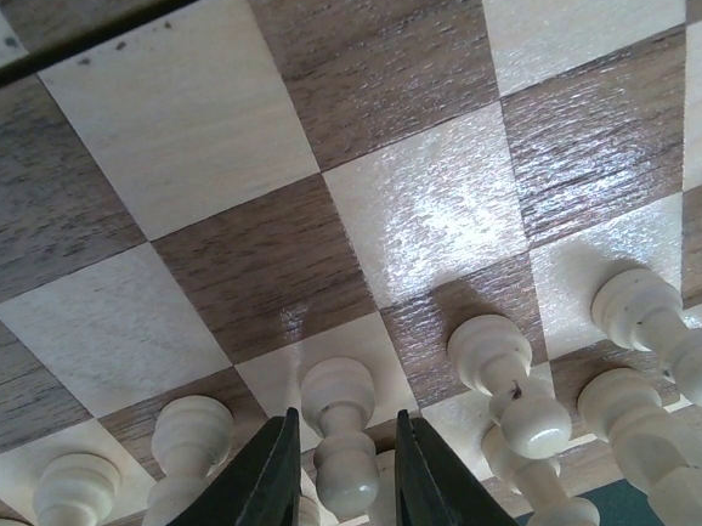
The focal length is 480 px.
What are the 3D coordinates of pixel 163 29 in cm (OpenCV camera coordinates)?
(-2.5, -3.2, 6.5)

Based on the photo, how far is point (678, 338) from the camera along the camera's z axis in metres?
0.084

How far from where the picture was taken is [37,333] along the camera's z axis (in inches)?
3.27

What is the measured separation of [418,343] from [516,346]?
1.9 centimetres

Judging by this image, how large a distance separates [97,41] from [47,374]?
60 millimetres

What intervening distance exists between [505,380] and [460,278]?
0.80 inches

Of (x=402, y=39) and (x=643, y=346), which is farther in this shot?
(x=643, y=346)

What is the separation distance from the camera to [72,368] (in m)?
0.088

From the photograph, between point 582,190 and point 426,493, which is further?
point 582,190

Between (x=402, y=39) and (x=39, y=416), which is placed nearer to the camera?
(x=402, y=39)

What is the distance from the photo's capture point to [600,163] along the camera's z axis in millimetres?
84

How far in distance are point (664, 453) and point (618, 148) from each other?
60mm

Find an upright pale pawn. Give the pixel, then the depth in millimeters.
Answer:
(347,474), 79 millimeters

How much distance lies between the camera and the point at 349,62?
70 mm

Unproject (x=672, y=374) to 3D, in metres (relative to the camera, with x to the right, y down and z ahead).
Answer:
(0.056, 0.020, 0.082)

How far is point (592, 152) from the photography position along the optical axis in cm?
8.2

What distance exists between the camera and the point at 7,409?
90 millimetres

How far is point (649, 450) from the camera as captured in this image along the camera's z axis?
0.309 feet
